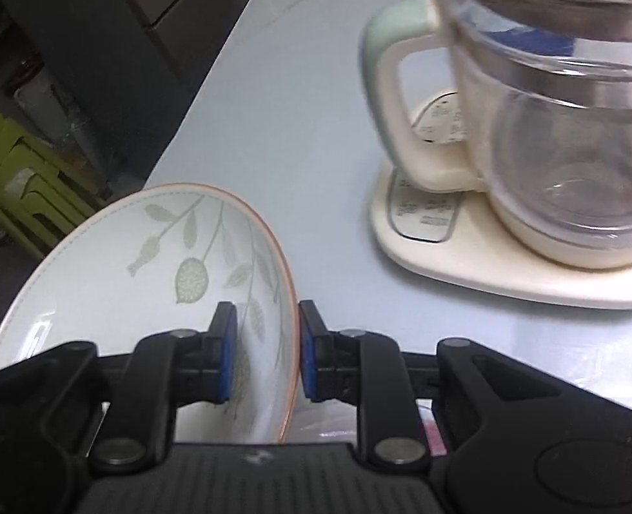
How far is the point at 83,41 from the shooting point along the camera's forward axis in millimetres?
1263

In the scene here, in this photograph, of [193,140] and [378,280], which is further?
[193,140]

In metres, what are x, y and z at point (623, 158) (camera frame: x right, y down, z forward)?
(0.140, -0.039, 0.180)

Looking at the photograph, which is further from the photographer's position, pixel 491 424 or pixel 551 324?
pixel 551 324

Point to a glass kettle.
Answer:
(587, 71)

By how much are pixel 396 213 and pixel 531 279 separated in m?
0.100

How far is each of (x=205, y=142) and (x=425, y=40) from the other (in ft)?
1.181

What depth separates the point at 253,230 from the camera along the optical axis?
0.553 feet

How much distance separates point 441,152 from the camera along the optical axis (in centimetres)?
27.4

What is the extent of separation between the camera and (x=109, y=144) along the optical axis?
1.884 metres

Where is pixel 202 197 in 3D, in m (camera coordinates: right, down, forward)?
(-0.044, -0.023, 0.184)

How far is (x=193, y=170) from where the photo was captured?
49.2 centimetres

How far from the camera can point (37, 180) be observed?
1.354m

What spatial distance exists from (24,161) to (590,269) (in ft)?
5.087

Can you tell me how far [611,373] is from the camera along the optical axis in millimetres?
237

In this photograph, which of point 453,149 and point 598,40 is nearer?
point 598,40

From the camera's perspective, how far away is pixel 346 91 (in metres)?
0.477

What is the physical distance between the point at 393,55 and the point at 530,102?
0.242 ft
